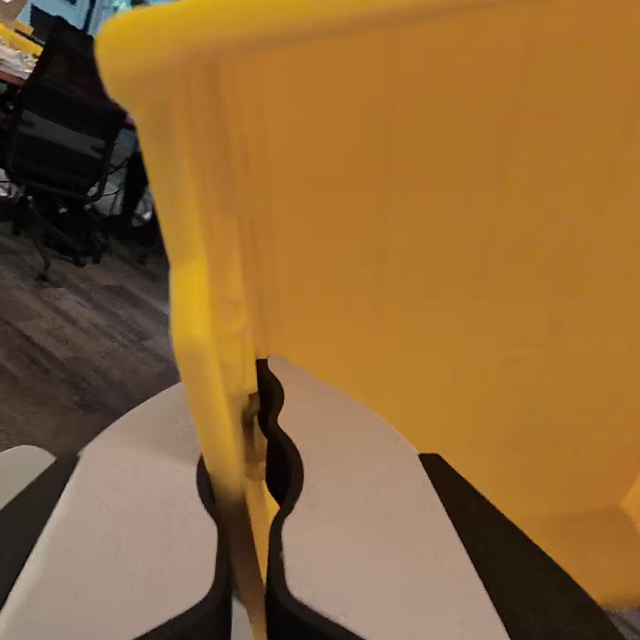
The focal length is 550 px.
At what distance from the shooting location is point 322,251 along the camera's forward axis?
185 millimetres

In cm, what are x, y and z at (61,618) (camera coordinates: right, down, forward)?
(-3.2, 3.7, 6.0)

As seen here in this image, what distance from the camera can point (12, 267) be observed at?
2494 mm

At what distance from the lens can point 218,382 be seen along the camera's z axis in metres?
0.086

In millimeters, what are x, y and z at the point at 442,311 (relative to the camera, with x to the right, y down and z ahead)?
(41, -1, 205)

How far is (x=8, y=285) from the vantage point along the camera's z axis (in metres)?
2.305

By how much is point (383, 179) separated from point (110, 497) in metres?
0.130

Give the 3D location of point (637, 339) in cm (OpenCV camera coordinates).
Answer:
(11.6, 1.1, 22.5)

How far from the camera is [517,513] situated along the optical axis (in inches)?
10.61

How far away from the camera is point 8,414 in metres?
1.553

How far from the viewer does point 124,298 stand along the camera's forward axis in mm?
2822

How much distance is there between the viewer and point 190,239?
8.3 cm

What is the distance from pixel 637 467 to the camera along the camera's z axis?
0.860 feet
